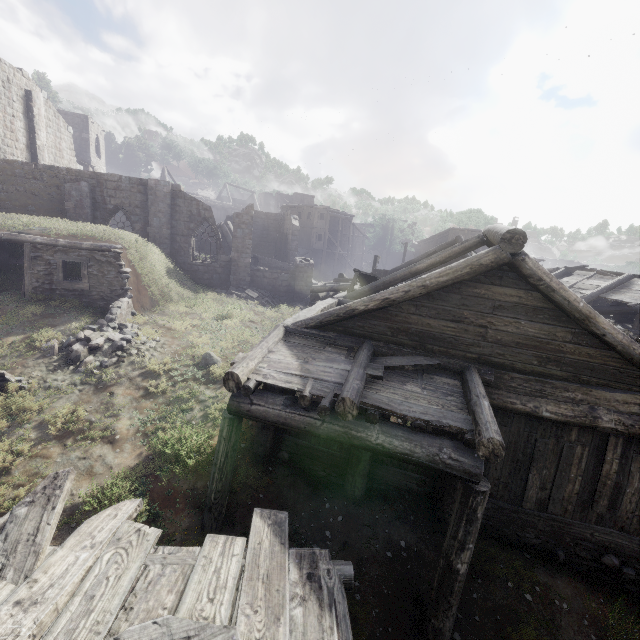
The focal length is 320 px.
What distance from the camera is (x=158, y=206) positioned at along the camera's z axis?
20875mm

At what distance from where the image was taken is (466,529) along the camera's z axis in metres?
5.13

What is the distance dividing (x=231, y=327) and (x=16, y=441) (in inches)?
364

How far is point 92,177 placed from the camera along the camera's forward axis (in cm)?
1995

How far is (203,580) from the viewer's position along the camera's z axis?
3248mm

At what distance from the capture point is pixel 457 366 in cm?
692

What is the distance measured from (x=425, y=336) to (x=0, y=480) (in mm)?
9913

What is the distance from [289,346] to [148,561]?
180 inches

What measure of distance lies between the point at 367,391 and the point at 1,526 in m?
5.25

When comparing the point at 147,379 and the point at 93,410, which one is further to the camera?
the point at 147,379

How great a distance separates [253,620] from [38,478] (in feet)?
23.5

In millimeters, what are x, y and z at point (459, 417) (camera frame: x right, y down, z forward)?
(2370, 1657, 5438)

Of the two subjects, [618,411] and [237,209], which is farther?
[237,209]

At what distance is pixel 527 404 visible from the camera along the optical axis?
6.60 meters

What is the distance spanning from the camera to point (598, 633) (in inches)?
227

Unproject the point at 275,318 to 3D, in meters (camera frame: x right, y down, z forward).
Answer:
(-2.68, -0.09, 19.25)

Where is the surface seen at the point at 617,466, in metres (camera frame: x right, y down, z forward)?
(5.82, 2.87, 6.26)

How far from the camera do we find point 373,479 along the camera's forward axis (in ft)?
25.5

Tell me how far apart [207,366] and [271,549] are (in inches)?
339

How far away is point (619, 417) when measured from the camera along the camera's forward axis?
20.2 feet

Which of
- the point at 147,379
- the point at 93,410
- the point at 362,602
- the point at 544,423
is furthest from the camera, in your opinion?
the point at 147,379

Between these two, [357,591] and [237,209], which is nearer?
[357,591]

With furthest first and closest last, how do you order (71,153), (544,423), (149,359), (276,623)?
(71,153), (149,359), (544,423), (276,623)
